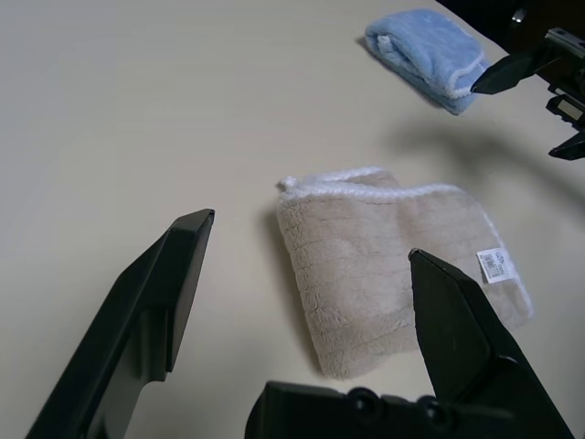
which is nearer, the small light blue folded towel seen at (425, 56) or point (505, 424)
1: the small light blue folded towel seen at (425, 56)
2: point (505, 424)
2
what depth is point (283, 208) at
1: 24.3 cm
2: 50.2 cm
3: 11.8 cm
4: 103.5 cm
1
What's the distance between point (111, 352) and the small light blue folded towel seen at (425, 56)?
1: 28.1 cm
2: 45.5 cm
2
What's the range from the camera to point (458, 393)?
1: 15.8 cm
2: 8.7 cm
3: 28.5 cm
2
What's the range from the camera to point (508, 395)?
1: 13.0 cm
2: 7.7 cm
2
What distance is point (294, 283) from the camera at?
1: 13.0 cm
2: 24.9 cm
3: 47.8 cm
2
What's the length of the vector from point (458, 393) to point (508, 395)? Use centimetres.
1.3 cm
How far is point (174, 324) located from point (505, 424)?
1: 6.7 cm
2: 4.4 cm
1
